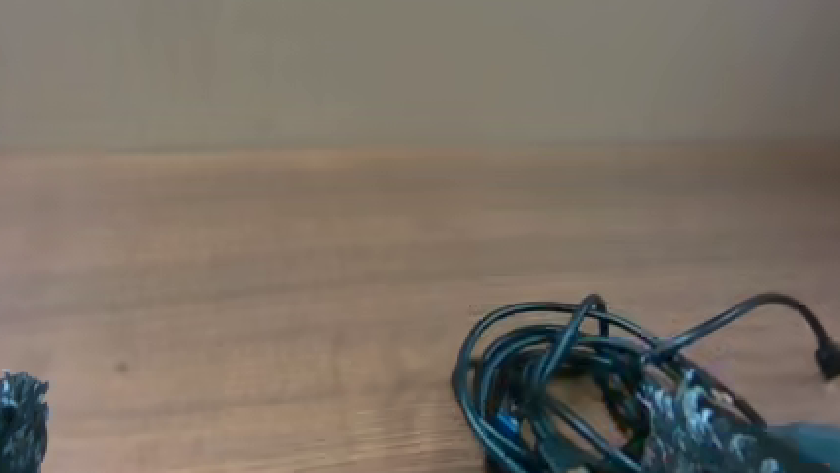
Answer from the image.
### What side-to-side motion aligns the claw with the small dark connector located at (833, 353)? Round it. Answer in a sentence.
I need to move sideways to line up with the small dark connector located at (833, 353), and the move is 11 in to the right.

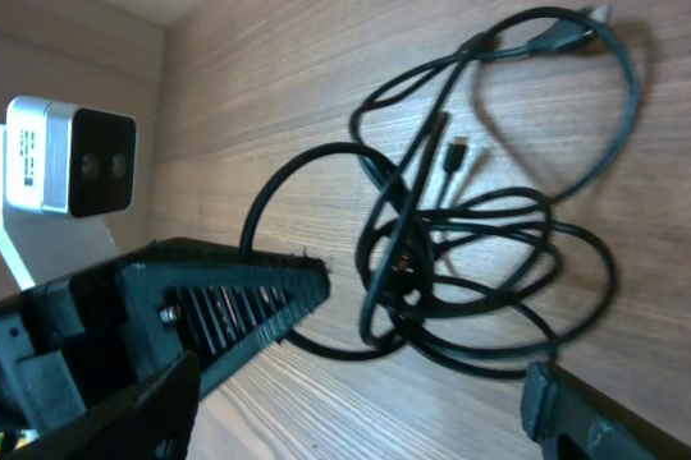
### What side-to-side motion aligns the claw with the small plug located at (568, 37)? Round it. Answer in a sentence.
I need to move sideways to line up with the small plug located at (568, 37), and the move is 5 in to the right.

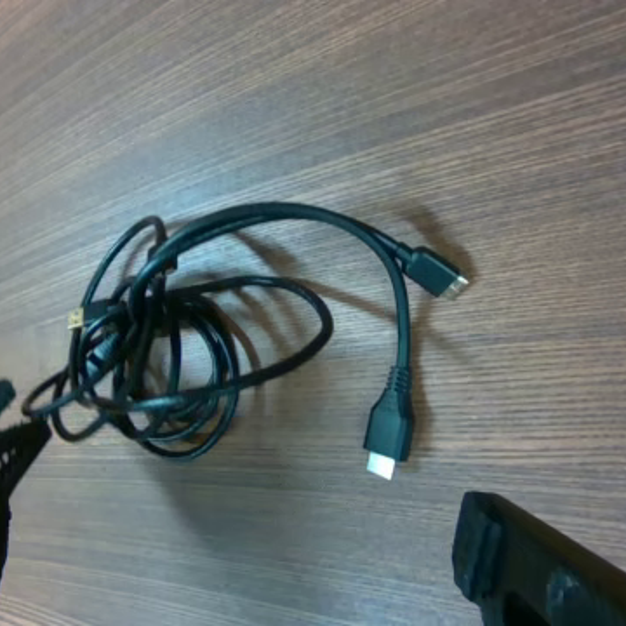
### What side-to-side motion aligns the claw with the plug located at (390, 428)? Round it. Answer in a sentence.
I need to move sideways to line up with the plug located at (390, 428), and the move is 3 in to the right.

